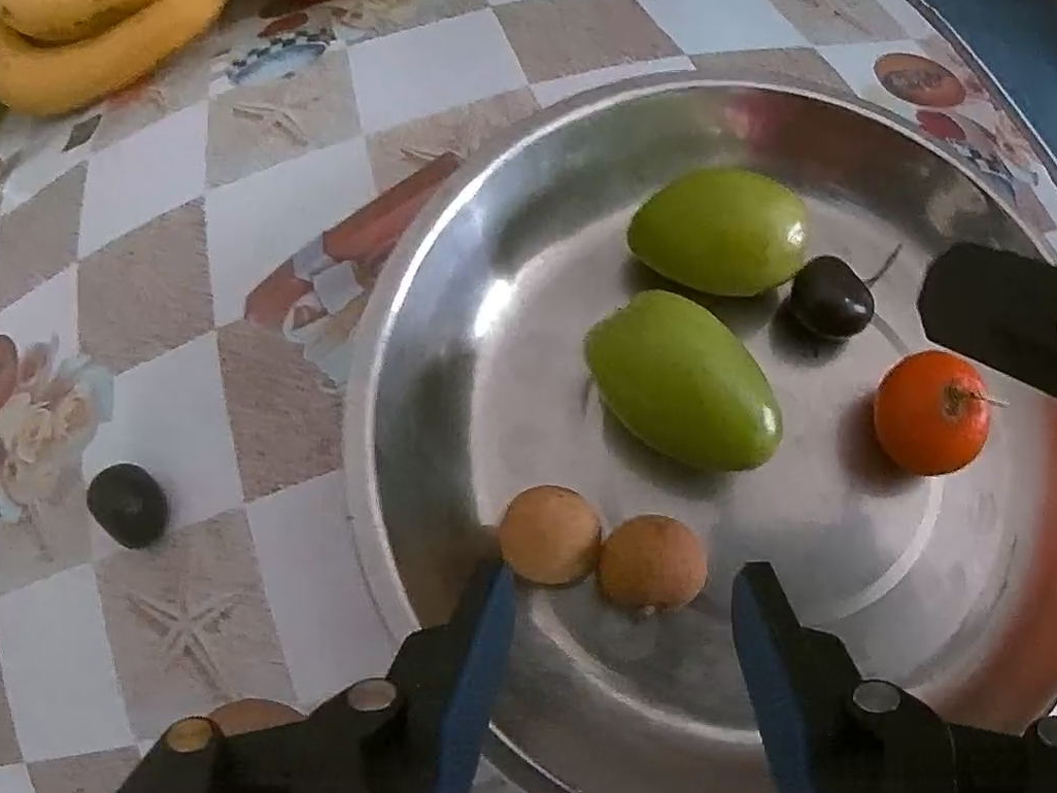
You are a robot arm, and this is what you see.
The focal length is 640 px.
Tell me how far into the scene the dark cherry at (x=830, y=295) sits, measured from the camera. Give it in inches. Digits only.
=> 7.0
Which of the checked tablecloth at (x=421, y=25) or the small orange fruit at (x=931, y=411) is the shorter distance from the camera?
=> small orange fruit
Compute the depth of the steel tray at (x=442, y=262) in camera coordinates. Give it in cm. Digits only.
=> 16.4
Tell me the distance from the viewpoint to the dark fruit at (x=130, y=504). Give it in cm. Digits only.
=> 14.2
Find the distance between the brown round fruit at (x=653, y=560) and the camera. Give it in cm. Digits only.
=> 14.3
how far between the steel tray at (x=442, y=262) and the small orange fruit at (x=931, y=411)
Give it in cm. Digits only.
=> 13.9
